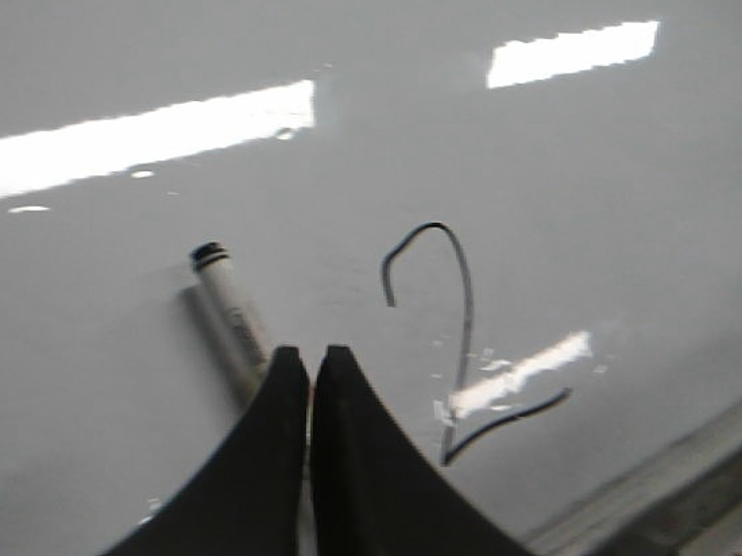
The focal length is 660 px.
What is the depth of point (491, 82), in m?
0.406
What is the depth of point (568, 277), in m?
0.360
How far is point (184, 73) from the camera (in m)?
0.323
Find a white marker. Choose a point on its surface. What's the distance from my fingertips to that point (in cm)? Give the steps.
Where the fingertips would meet: at (308, 394), depth ~ 11.6 cm
White marker: at (212, 265), depth ~ 26.1 cm
Ahead = object depth - fingertip depth = 26.1 - 11.6 = 14.5 cm
Right of the fingertips ~ -3.8 cm
Down from the fingertips ~ -1.0 cm
Total distance = sqrt(ahead**2 + right**2 + down**2) = sqrt(14.5**2 + (-3.8)**2 + (-1.0)**2) = 15.0 cm
